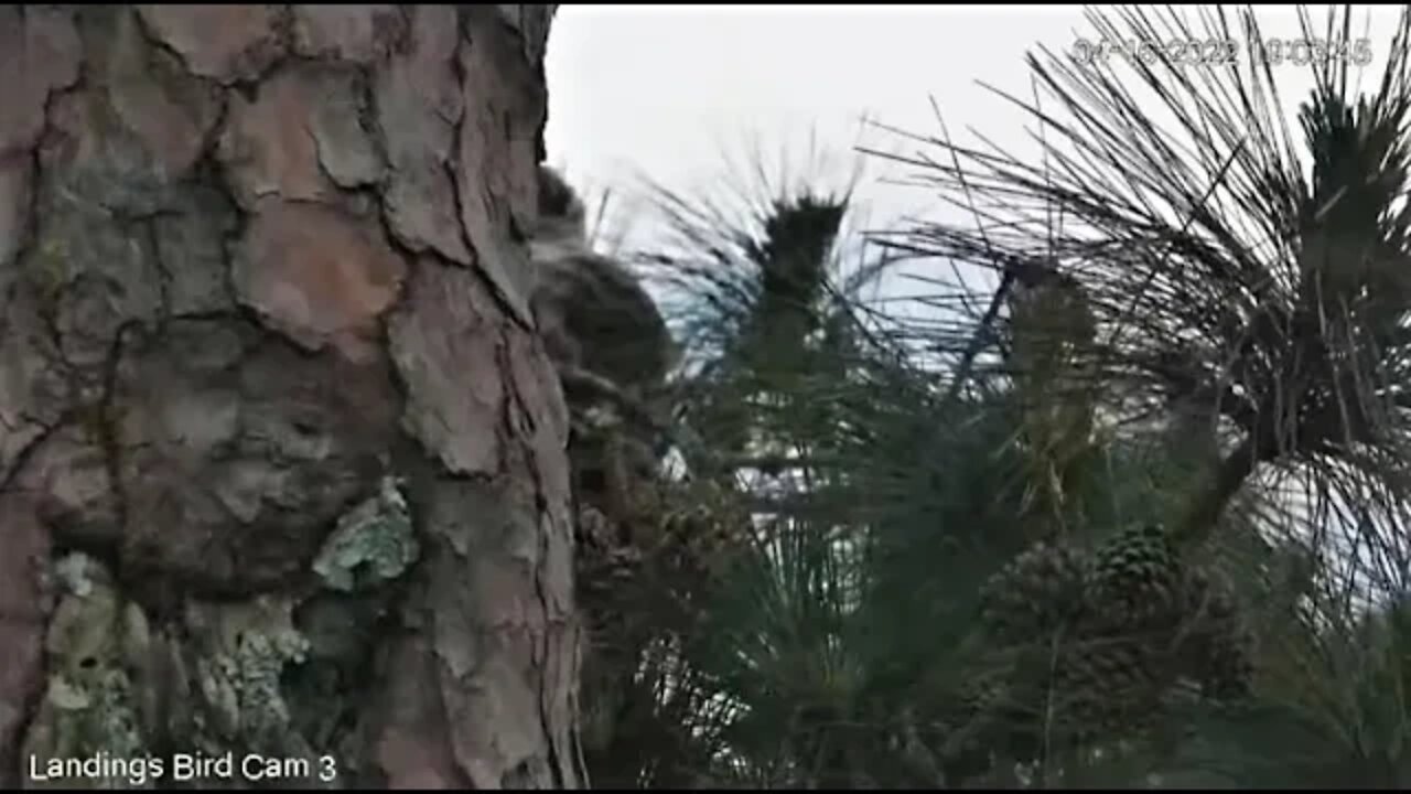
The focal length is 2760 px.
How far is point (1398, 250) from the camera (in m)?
2.08
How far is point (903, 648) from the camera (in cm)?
199.5
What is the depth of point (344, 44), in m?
1.92
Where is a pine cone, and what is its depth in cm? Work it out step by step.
Position in the image: (1034, 592)
Opposite edges: (987, 629), (1084, 557)
Apparent span = √((1084 - 987)² + (629 - 557)²) = 121 px
Physical span ≈ 9.0 cm
Depth = focal length × physical span / apparent span = 2760 × 9.0 / 121 = 205.3 cm
